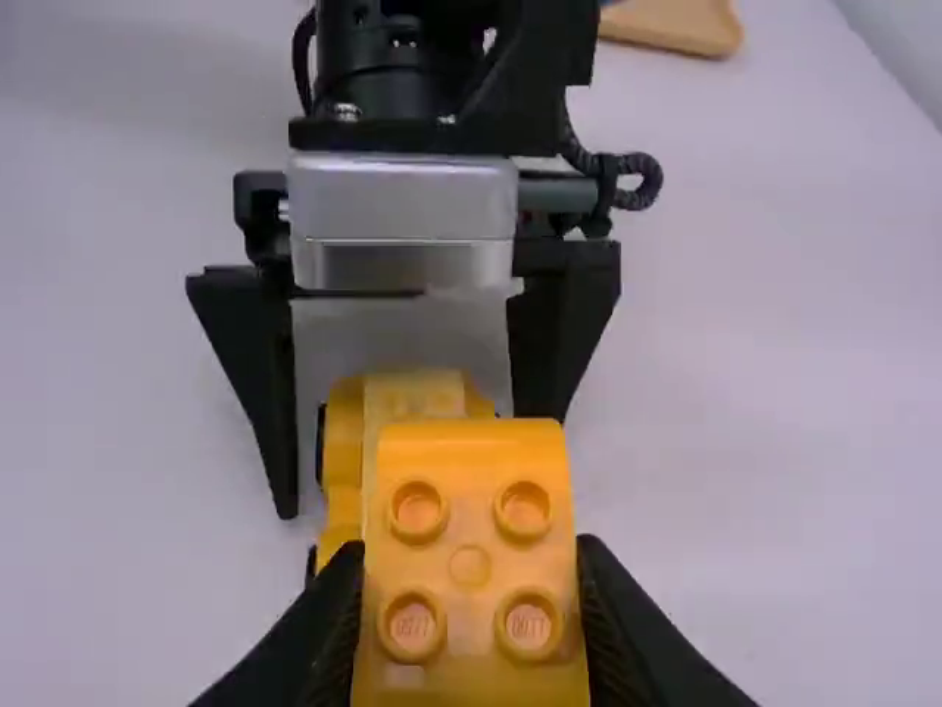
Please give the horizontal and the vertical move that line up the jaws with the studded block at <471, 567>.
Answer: Left by 0.0 in; up by 0.2 in
